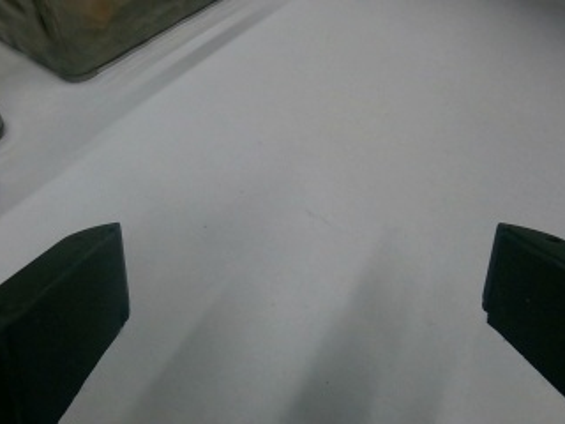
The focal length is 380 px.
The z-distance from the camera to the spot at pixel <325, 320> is 134 millimeters.
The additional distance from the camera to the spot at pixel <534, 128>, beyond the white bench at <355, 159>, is 35 millimeters.
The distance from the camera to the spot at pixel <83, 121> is 170 millimeters.
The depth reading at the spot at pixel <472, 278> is 153 millimeters.
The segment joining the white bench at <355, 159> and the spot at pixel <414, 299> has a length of 69 millimeters.
